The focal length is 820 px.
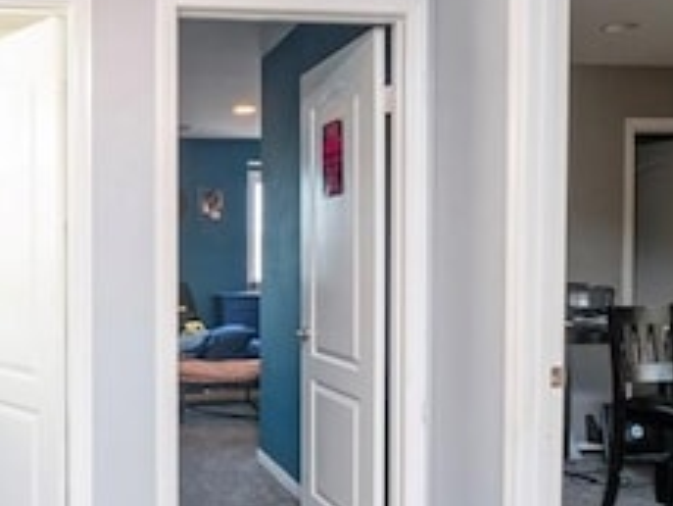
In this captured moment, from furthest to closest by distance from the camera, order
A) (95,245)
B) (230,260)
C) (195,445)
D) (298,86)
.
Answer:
1. (230,260)
2. (195,445)
3. (298,86)
4. (95,245)

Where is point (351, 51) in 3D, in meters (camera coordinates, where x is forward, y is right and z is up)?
(3.13, 0.03, 0.73)

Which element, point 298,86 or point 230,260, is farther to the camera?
point 230,260

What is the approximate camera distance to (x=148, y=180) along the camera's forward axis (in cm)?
253

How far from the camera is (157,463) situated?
99.3 inches

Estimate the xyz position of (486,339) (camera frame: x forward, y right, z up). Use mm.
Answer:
(2531, 405, -256)

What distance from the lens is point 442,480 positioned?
9.07ft

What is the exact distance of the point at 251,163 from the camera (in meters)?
8.60

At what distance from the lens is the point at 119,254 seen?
8.21 ft

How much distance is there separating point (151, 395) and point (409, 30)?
145 cm

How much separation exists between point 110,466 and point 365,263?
3.75ft

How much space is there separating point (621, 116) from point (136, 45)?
3854 mm

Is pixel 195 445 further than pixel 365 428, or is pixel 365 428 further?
pixel 195 445

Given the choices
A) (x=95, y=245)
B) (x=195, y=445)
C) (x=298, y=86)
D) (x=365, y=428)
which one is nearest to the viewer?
(x=95, y=245)

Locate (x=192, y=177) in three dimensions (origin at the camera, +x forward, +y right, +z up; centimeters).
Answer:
(835, -150, 77)

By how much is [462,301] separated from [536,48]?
2.47 ft

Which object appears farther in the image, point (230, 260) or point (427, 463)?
point (230, 260)

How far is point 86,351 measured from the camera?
2446mm

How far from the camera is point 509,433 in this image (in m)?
2.38

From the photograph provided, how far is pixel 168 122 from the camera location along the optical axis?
256cm

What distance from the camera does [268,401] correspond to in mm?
4574

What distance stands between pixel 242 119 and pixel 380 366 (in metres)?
5.11

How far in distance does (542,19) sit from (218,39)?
3.01 meters
